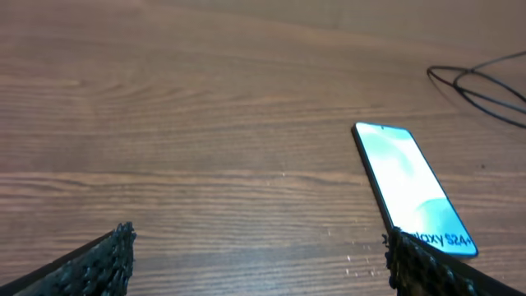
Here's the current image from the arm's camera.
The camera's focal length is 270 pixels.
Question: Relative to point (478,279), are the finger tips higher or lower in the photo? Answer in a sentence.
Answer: The finger tips are higher in the photo.

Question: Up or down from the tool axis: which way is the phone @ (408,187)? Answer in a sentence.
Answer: In the tool frame, the vertical direction toward the phone @ (408,187) is down.

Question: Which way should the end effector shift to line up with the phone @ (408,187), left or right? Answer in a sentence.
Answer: For alignment with the phone @ (408,187), the direction of travel is right.

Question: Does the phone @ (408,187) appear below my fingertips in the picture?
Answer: No.

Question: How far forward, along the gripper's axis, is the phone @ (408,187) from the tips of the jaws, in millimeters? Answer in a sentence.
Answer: Along where the gripper points, the separation between its tips and the phone @ (408,187) is 148 millimeters.

